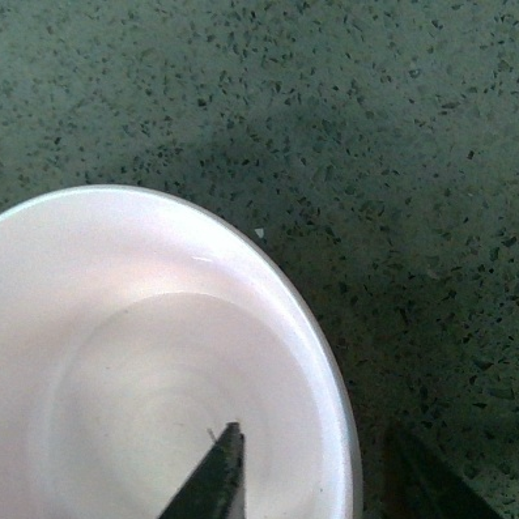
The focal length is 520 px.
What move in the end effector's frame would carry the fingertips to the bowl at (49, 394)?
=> Shift 7.3 cm left, 2.6 cm down and 4.5 cm forward.
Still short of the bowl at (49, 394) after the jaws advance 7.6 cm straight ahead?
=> nope
